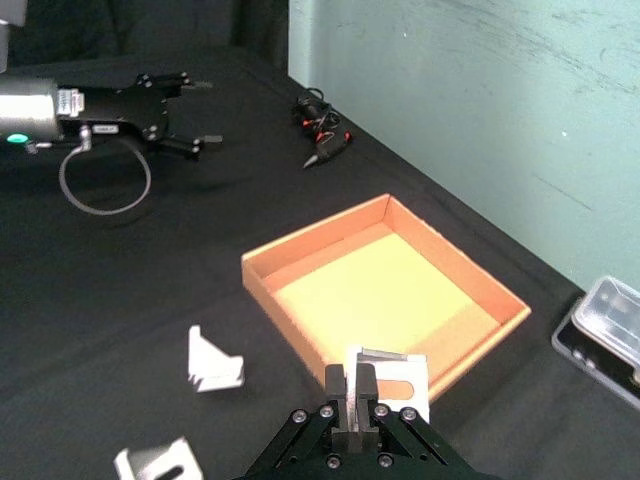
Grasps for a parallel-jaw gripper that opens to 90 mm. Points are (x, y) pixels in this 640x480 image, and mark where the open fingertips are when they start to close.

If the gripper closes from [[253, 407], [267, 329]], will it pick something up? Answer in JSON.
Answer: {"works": false, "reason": "slips"}

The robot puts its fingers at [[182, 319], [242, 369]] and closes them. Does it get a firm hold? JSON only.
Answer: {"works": false, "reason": "finger_hits_object"}

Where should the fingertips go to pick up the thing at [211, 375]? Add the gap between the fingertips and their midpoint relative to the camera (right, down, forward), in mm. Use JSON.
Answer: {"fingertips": [[179, 350], [250, 385]], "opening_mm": 68, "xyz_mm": [-87, 105, 326]}

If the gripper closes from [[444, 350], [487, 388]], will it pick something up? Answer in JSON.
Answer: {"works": true}

